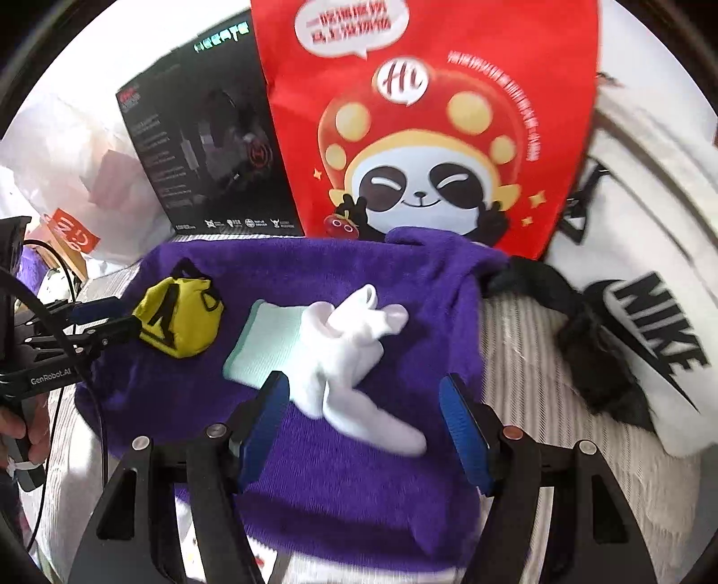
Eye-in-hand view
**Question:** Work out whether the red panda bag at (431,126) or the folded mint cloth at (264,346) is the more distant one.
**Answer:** The folded mint cloth

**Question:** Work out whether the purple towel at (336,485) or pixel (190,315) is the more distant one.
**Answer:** Pixel (190,315)

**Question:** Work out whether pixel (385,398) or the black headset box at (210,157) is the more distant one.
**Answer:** The black headset box at (210,157)

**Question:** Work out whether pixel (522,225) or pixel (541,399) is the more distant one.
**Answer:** Pixel (522,225)

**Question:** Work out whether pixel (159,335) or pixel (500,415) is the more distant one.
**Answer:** Pixel (159,335)

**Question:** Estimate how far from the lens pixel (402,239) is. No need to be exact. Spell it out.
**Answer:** Two hundred five millimetres

